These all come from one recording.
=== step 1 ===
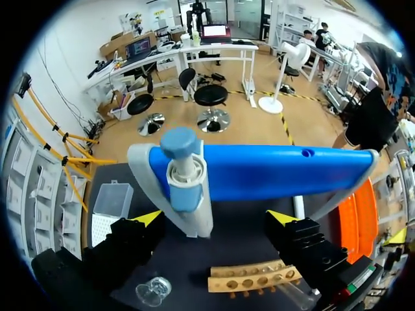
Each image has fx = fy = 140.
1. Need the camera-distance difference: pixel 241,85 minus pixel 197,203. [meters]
1.76 metres.
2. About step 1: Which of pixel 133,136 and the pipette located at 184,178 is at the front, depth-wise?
The pipette located at 184,178.
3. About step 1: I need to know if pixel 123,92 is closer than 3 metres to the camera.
Yep.
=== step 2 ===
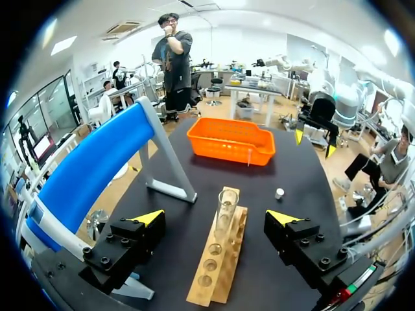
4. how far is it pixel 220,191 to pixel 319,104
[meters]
0.38 metres.
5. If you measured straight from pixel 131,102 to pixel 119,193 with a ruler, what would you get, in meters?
2.89 metres.
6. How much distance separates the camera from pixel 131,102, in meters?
3.00 metres.
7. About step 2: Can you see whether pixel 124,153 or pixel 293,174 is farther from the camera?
Pixel 293,174.
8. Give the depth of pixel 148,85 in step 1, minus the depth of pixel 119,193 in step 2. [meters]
-0.21 metres.
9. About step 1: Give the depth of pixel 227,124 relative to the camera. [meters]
1.44 metres.
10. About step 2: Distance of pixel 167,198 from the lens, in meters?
0.37 metres.
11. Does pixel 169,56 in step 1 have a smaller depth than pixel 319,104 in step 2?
Nope.
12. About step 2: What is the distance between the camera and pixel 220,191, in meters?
0.39 metres.
